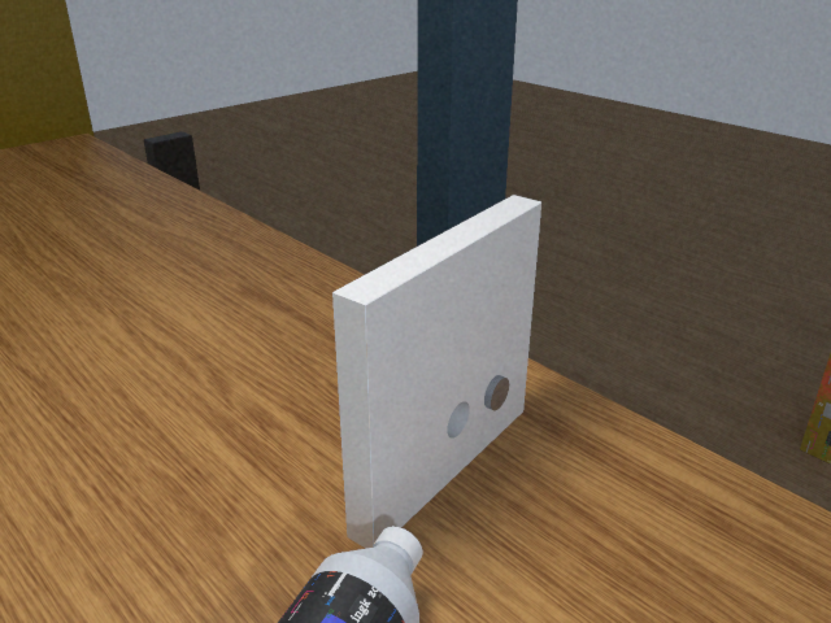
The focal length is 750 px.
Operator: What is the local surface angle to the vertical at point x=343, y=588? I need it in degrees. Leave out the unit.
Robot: 89
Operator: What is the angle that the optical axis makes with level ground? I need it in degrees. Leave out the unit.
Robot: 29
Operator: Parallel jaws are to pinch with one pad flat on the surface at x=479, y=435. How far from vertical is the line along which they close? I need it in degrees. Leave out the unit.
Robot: 90
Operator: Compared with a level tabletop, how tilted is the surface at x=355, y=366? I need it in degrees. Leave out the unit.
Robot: 90
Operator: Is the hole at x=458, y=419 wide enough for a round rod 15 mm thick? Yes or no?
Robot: Yes.
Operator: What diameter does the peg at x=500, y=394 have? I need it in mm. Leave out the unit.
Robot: 28
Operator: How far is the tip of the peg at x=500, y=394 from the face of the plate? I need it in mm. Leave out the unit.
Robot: 6
